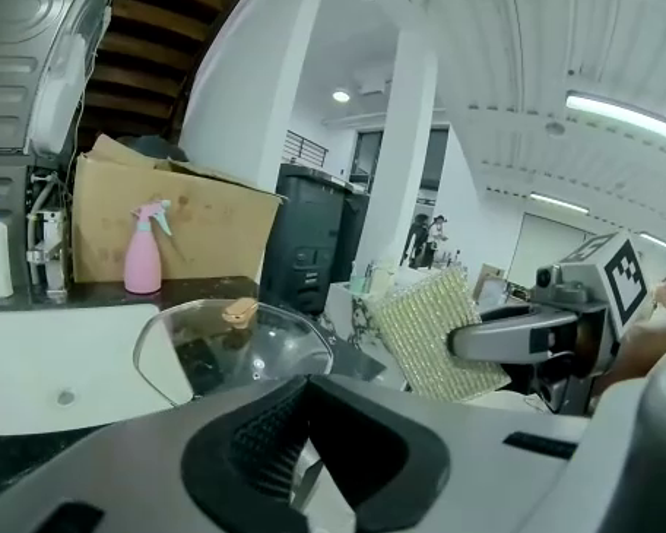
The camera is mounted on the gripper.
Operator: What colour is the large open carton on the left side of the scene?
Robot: Light brown
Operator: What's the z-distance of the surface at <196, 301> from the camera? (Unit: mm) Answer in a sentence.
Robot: The distance between the lens and the surface at <196, 301> is 394 millimetres.
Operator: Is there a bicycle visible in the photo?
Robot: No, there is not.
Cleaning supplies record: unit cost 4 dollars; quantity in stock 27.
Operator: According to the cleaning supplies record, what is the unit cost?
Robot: The unit cost is 4 dollars.
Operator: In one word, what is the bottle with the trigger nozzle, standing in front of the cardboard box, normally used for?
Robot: Spraying
